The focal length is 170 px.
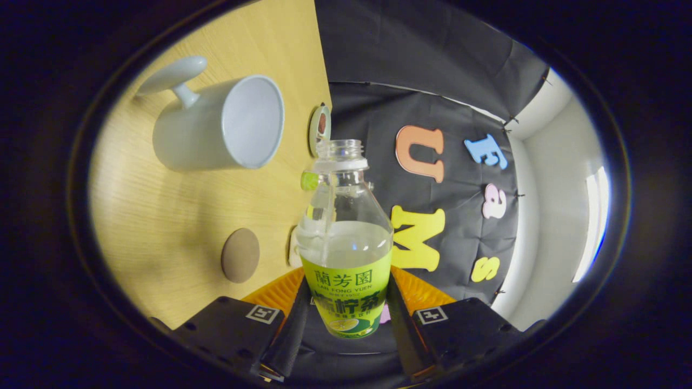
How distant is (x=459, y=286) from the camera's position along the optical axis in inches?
28.63

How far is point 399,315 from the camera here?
78 mm

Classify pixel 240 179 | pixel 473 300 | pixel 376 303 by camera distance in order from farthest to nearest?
pixel 240 179, pixel 376 303, pixel 473 300

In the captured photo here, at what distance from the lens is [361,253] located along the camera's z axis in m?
0.093

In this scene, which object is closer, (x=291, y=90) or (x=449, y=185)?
(x=291, y=90)

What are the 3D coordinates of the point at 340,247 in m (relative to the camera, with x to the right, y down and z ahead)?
(-0.006, 0.031, 0.092)

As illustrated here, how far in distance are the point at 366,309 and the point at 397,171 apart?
729mm

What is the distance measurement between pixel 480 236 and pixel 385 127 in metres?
0.870

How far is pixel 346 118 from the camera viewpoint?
76.8 centimetres

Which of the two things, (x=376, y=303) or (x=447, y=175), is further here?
(x=447, y=175)

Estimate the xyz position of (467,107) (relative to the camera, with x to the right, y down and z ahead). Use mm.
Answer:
(806, -714, 825)

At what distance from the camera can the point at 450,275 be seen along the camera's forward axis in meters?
0.733

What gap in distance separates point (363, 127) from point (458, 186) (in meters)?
0.591

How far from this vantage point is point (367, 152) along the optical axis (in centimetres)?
76.2

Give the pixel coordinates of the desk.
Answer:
(162,227)

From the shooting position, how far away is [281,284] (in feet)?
0.339

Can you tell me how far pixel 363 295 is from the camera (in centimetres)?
10.0

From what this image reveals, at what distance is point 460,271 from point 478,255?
154 millimetres
